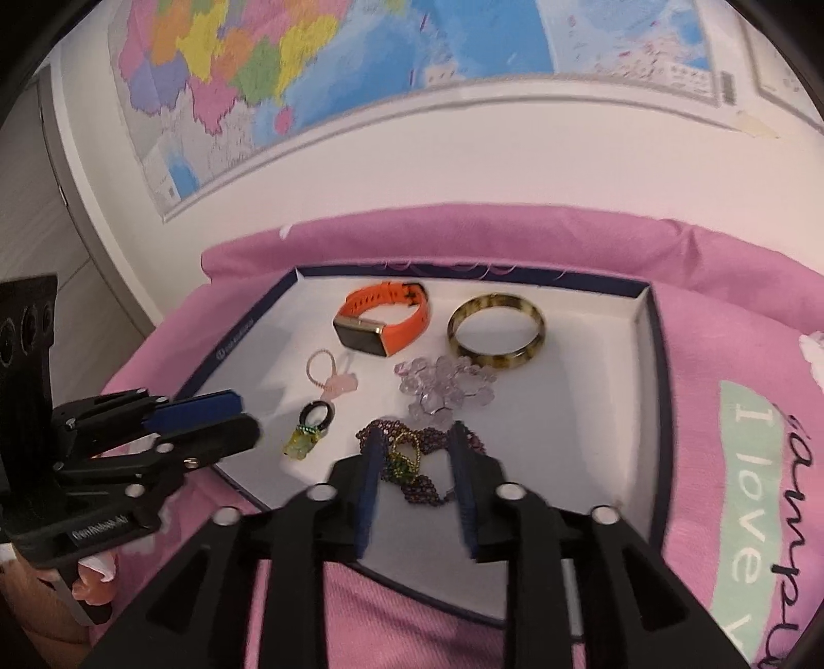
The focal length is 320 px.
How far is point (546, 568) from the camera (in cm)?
5.0
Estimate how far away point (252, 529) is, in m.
0.066
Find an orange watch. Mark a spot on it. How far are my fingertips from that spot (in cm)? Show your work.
Where the fingertips would meet: pixel (416, 443), depth ≈ 12.9 cm
Orange watch: pixel (376, 337), depth ≈ 19.3 cm
Forward = object depth - fingertip depth = 19.3 - 12.9 = 6.4 cm
Right of the fingertips ≈ -2.4 cm
Down from the fingertips ≈ -4.8 cm
Distance = √(forward² + right² + down²) = √(6.4² + (-2.4)² + (-4.8)²) = 8.4 cm
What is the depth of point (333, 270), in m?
0.266
